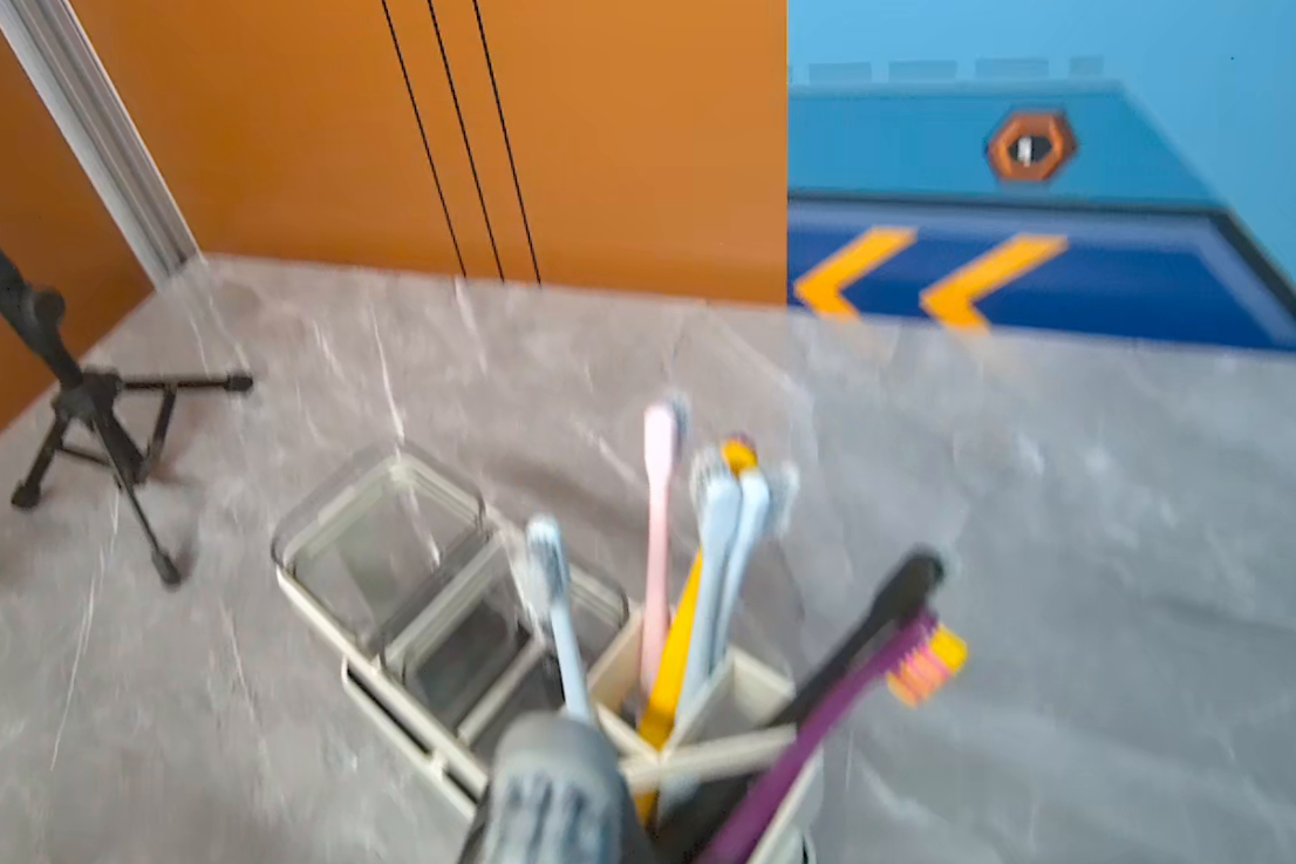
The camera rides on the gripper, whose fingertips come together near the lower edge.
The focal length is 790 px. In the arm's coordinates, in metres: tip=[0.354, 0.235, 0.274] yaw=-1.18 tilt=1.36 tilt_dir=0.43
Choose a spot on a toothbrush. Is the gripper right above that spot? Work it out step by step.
Toothbrush: at (545, 541)
Spot straight below the gripper: (560, 815)
Offset right in the picture ≈ -0.017 m
Offset up in the picture ≈ 0.096 m
Picture right, in the arm's axes = (cos(yaw), sin(yaw)) = (cos(-1.18), sin(-1.18)) = (0.381, -0.925)
Picture up, in the arm's axes = (-sin(yaw), cos(yaw)) = (0.925, 0.381)
Move = offset right · picture right + offset up · picture up = -0.017 · (0.381, -0.925) + 0.096 · (0.925, 0.381) = (0.082, 0.052) m
New position = tip + move = (0.354, 0.235) + (0.082, 0.052) = (0.436, 0.287) m
Length of the move = √(0.082² + 0.052²) = 0.097 m
Lined up (within 0.02 m)? 0.097 ≥ 0.02, so no
